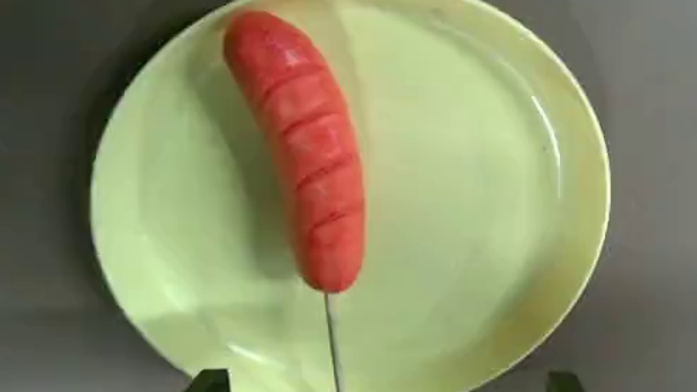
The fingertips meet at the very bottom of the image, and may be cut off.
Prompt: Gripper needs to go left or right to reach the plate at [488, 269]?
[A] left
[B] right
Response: B

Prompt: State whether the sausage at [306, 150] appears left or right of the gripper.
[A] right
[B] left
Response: B

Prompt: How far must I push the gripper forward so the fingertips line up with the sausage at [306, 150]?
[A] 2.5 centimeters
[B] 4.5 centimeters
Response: A

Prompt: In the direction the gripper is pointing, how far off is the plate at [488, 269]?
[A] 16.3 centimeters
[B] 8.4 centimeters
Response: B

